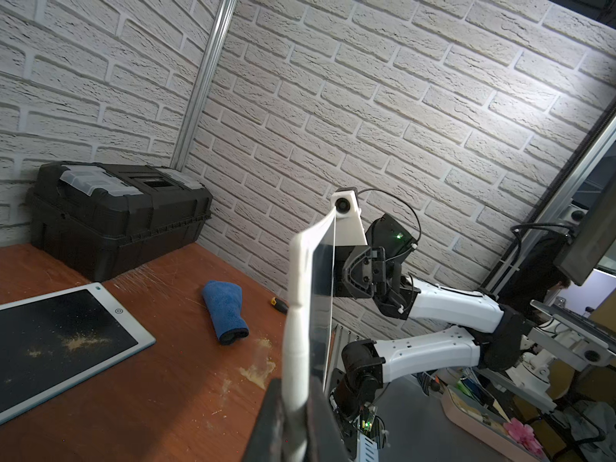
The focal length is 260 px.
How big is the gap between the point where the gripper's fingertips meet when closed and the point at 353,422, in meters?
0.52

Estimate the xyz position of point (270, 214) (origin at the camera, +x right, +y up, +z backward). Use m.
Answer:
(-0.120, 0.046, -0.810)

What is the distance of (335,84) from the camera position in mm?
711

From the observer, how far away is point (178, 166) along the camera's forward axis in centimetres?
82.4

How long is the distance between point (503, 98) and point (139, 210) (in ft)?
2.78

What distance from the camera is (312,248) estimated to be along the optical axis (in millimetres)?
90

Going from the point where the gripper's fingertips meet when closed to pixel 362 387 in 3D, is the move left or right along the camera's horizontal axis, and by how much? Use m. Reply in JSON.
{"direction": "right", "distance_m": 0.105}

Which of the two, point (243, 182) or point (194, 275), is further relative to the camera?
point (243, 182)

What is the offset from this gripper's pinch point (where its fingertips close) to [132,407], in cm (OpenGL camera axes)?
(-24.9, -18.6, -26.2)

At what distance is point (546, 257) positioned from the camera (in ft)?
2.04

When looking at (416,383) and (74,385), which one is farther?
(416,383)

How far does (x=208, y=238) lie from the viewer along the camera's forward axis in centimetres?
85.4

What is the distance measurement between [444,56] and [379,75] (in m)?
0.15

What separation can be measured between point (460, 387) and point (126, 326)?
89.7cm

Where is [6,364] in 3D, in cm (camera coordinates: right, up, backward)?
(-40.4, -16.7, -32.2)

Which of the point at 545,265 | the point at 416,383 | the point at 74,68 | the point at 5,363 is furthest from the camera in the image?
the point at 416,383

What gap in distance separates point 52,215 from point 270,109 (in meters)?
0.56

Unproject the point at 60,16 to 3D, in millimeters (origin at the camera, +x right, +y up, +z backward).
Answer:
(-429, 348, -438)

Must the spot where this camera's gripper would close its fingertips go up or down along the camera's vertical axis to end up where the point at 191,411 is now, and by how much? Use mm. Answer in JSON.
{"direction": "down", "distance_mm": 212}

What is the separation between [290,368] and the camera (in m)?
0.08

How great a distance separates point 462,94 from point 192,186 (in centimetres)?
73.3

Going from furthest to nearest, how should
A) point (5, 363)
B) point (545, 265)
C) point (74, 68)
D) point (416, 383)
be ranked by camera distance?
point (416, 383), point (545, 265), point (74, 68), point (5, 363)

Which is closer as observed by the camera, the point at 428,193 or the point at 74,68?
the point at 74,68

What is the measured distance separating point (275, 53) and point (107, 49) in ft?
1.30

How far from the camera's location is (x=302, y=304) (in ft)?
0.27

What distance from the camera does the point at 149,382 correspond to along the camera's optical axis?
1.298 feet

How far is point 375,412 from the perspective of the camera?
22.45 inches
